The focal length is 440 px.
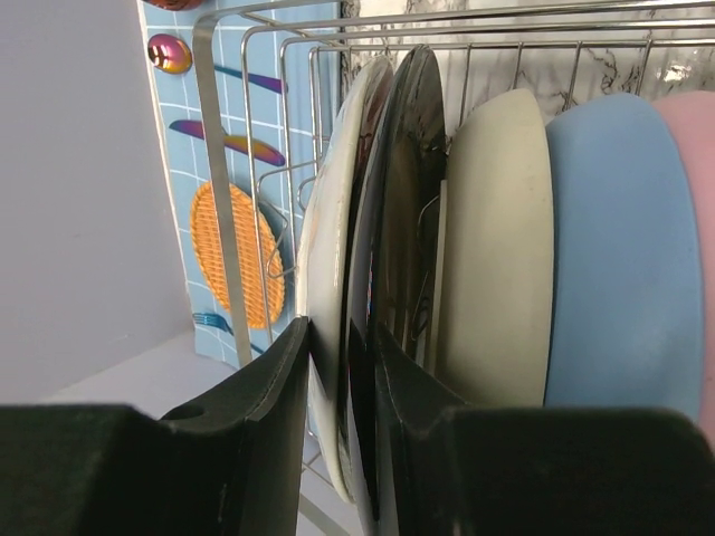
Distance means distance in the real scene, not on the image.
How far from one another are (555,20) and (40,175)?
1.794 ft

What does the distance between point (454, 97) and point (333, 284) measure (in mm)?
217

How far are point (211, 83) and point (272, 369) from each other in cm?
25.1

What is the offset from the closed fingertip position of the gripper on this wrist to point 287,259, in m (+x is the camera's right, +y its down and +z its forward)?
(-0.071, -0.033, 0.315)

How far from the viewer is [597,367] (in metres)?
0.106

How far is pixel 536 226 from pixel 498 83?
17.9cm

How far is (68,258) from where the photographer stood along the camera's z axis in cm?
55.7

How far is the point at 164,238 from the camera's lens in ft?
2.140

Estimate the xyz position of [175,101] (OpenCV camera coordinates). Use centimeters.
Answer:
(-22.0, -20.5, 51.7)

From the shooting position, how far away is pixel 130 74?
536mm

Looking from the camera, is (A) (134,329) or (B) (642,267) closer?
(B) (642,267)

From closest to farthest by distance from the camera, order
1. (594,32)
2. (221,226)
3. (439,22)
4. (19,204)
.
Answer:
(594,32), (439,22), (221,226), (19,204)

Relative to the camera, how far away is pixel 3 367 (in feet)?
1.774

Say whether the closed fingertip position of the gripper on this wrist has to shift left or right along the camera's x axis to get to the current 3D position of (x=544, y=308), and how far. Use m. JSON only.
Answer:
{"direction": "right", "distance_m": 0.056}

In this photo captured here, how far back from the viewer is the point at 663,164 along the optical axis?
0.350 ft

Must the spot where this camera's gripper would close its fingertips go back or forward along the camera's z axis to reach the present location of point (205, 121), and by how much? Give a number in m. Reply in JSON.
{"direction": "forward", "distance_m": 0.140}

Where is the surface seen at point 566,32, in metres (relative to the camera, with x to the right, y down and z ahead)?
(0.112, -0.130, 0.234)

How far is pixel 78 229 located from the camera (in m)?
0.554

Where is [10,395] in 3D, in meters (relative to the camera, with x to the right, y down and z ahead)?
(-0.451, 0.158, 0.558)

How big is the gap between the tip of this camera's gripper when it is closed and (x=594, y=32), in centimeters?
20.8

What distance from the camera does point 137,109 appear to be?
1.833ft

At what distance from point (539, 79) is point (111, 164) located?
523 mm

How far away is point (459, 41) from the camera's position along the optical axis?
0.275 metres

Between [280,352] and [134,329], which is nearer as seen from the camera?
[280,352]

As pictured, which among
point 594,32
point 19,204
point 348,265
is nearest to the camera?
point 348,265

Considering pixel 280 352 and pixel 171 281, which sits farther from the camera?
pixel 171 281

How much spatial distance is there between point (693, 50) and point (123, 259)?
0.647 meters
